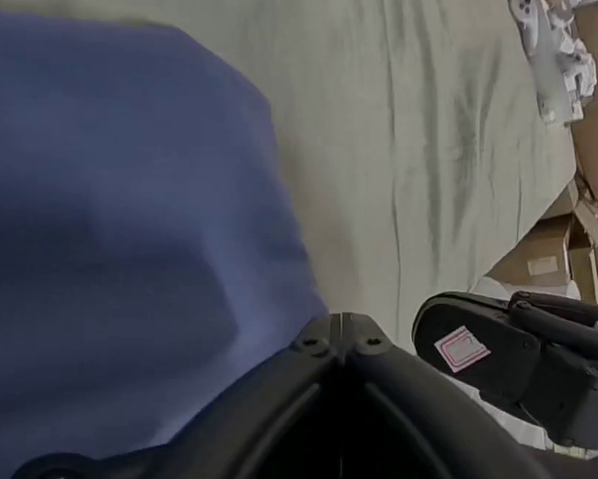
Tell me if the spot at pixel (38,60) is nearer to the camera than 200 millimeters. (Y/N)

Y.

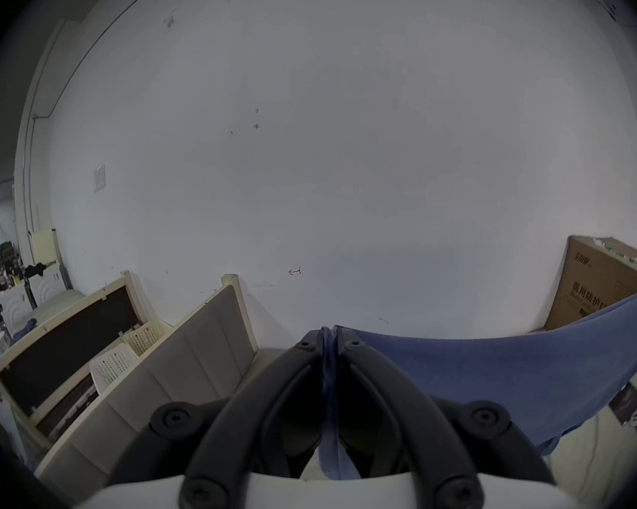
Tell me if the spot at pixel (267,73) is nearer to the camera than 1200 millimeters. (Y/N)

Y.

